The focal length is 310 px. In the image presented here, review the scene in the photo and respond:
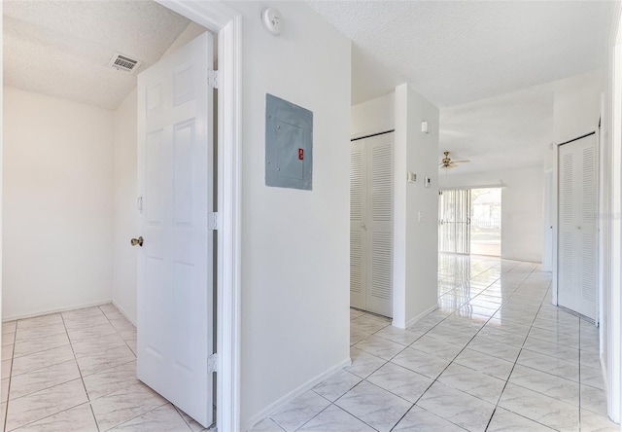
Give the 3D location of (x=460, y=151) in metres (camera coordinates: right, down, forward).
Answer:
(3.01, -1.31, 6.32)

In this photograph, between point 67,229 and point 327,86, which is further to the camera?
point 67,229

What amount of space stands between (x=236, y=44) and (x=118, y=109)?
10.2ft

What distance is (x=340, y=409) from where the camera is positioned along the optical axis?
1.86 meters

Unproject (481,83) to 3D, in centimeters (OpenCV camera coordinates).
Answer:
(165, -128, 303)

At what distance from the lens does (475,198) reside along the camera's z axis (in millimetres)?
8922

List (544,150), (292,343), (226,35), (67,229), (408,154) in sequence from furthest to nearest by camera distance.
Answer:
(544,150) → (67,229) → (408,154) → (292,343) → (226,35)

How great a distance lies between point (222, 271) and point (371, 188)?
91.9 inches

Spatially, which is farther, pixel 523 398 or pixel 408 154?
pixel 408 154

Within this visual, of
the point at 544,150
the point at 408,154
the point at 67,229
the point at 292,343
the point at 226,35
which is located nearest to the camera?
the point at 226,35

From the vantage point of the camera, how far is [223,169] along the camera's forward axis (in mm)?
1622

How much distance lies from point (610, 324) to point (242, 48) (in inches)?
102

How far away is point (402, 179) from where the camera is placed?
10.4 ft

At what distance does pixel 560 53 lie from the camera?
2510 millimetres

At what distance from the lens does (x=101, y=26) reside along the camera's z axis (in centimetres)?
230

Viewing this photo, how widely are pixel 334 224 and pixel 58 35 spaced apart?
2.56 m

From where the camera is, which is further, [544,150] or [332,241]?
[544,150]

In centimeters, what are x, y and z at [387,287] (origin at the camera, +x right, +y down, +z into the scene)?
(84, 79, 344)

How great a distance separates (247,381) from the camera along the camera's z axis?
172 cm

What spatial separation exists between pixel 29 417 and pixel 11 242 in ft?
8.06

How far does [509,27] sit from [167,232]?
268 cm

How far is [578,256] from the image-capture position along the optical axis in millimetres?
3539

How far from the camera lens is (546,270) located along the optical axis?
246 inches
